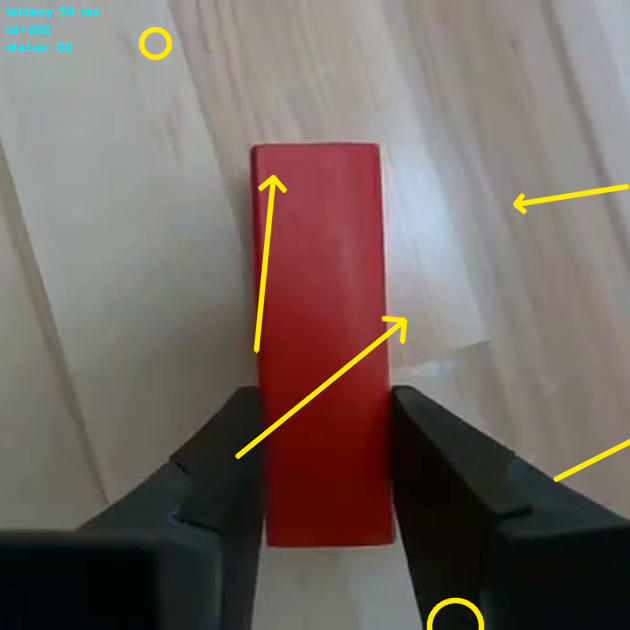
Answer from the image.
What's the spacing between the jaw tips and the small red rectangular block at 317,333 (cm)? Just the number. 1.9
